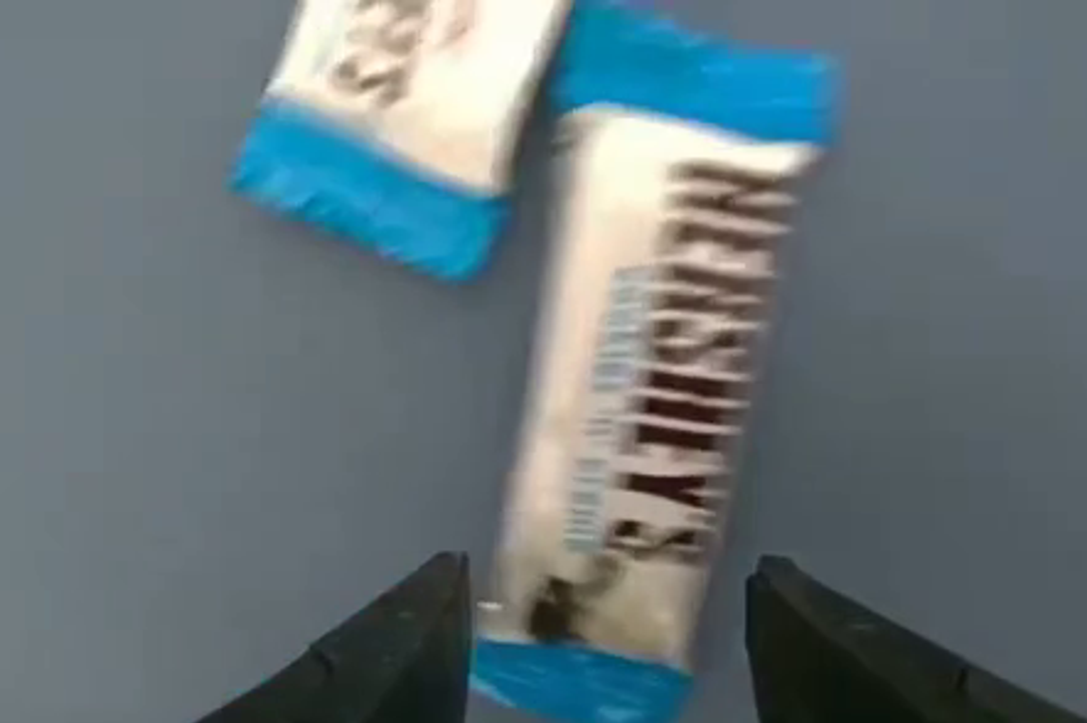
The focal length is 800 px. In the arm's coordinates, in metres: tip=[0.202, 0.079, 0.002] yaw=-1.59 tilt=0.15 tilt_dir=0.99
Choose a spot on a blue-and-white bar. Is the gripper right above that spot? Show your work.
Blue-and-white bar: pixel (657, 443)
Spot straight below the gripper: (617, 582)
Error right in the picture ≈ 0.005 m
Error up in the picture ≈ 0.020 m
Picture right, in the arm's axes = (cos(yaw), sin(yaw)) = (cos(-1.59), sin(-1.59)) = (-0.019, -1.000)
Picture up, in the arm's axes = (-sin(yaw), cos(yaw)) = (1.000, -0.019)
Move = error right × picture right + error up × picture up = 0.005 × (-0.019, -1.000) + 0.020 × (1.000, -0.019) = (0.020, -0.005) m
Goal = tip + move = (0.202, 0.079) + (0.020, -0.005) = (0.222, 0.074) m
Length of the move = √(0.020² + (-0.005)²) = 0.021 m
Lined up (within 0.02 m)? 0.021 ≥ 0.02, so no
